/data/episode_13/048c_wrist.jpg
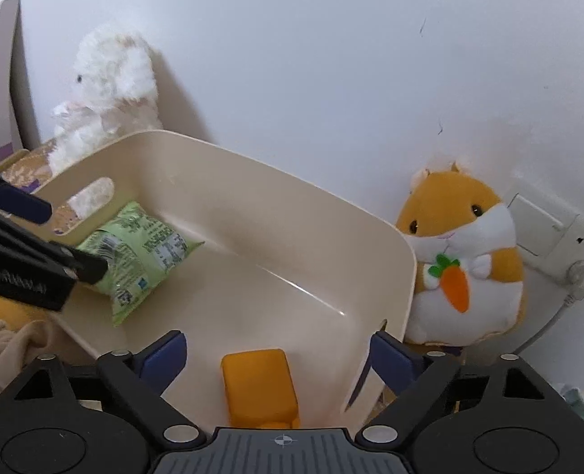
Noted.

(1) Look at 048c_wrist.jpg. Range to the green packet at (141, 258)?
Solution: around 0.260 m
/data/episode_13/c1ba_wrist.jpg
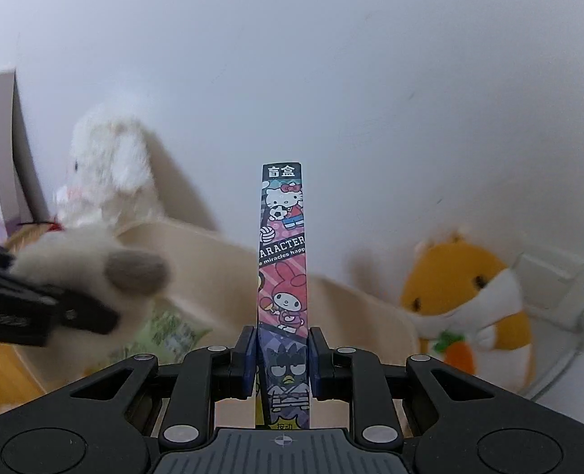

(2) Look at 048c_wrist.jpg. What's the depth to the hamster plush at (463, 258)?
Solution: around 0.248 m
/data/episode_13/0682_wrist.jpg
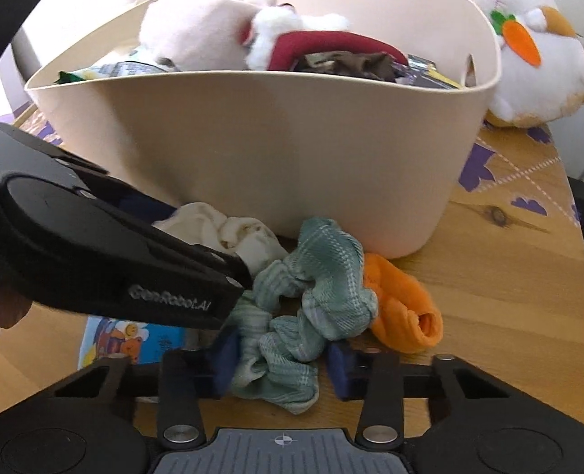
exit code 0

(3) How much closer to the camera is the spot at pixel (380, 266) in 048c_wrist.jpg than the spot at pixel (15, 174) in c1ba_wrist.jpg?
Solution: 0.224 m
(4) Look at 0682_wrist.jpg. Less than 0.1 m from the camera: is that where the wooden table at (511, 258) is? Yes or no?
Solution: no
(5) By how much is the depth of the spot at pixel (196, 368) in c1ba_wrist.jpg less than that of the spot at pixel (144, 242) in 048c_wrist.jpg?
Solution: 0.185 m
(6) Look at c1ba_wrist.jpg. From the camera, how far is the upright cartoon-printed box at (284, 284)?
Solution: around 0.132 m
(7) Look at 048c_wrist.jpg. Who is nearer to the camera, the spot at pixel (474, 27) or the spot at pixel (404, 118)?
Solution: the spot at pixel (474, 27)
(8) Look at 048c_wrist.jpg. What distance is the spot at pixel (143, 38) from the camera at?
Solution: around 0.324 m
